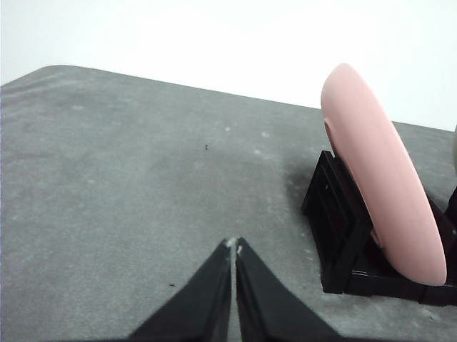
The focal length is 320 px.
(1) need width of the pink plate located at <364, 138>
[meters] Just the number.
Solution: 0.038
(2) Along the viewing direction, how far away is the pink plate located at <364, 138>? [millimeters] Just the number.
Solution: 210
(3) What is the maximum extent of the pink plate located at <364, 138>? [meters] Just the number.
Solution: 0.172
